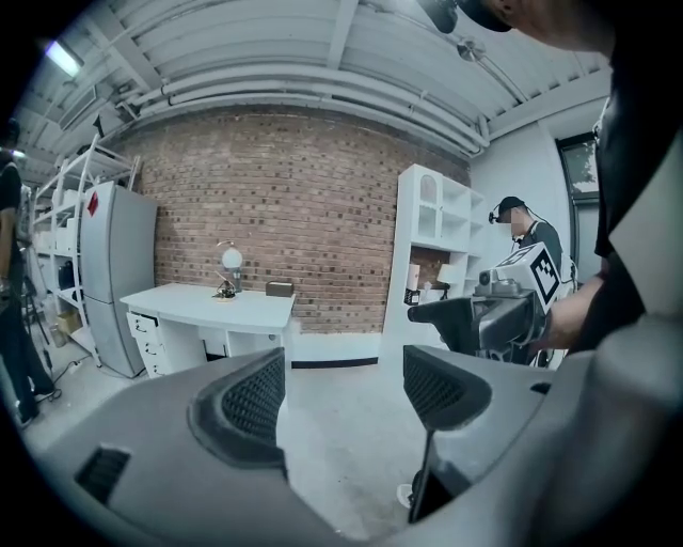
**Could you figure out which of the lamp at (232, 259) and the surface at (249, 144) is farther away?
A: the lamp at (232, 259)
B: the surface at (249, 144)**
B: the surface at (249, 144)

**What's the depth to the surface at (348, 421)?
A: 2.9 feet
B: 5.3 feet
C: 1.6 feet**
A: 2.9 feet

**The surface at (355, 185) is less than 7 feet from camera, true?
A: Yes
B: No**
A: Yes

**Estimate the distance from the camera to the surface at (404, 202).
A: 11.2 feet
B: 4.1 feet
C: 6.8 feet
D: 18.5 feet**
B: 4.1 feet

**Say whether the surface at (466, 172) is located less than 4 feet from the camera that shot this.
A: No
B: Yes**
A: No

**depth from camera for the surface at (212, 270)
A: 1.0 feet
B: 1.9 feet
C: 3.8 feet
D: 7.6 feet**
C: 3.8 feet

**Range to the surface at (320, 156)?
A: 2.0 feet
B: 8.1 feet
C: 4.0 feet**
C: 4.0 feet

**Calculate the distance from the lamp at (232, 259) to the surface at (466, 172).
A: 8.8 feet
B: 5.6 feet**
A: 8.8 feet

